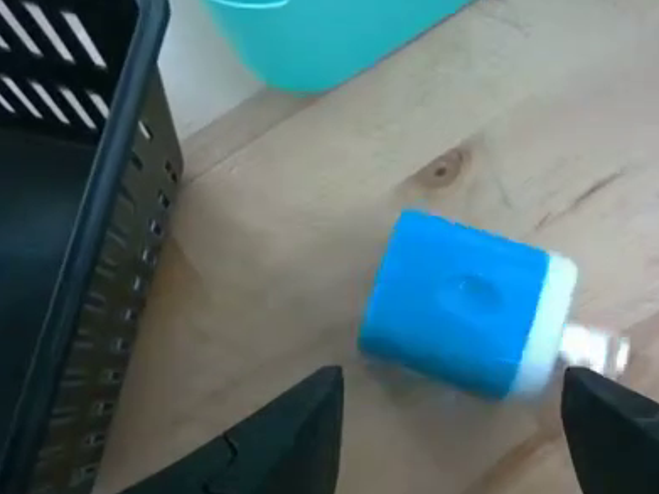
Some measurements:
Operator: Is the basket @ column 24, row 166 still farther away than 5 centimeters along the line the tool tip is pointing?
(a) Yes (b) No
Robot: (a) Yes
Operator: lateral/vertical alignment correction for the basket @ column 24, row 166
(a) 14 centimeters left / 3 centimeters up (b) 14 centimeters left / 3 centimeters down (c) 14 centimeters right / 3 centimeters down (d) 14 centimeters right / 3 centimeters up
Robot: (a) 14 centimeters left / 3 centimeters up
